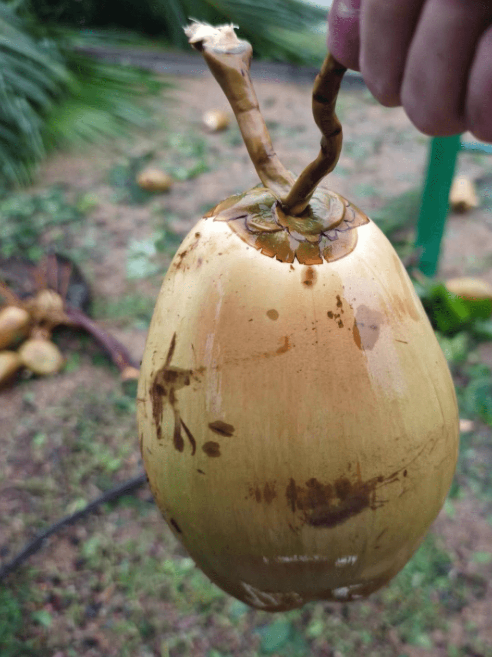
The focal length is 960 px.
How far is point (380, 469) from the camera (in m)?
0.397
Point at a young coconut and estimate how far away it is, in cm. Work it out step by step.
Pixel: (291, 382)
Opposite edges: (228, 27), (315, 599)
Size in pixels = √((315 − 228)² + (599 − 27)²) = 579 px
Physical size ≈ 23.9 cm
Depth = focal length × physical size ÷ size in pixels = 960 × 23.9 ÷ 579 = 39.6 cm
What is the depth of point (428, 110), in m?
0.333
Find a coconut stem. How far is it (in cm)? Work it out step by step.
Pixel: (240, 98)
Opposite edges: (209, 25), (284, 195)
Size in pixels = √((284 − 209)² + (195 − 25)²) = 186 px
Physical size ≈ 7.8 cm
Depth = focal length × physical size ÷ size in pixels = 960 × 7.8 ÷ 186 = 40.3 cm
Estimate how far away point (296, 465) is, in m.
0.390
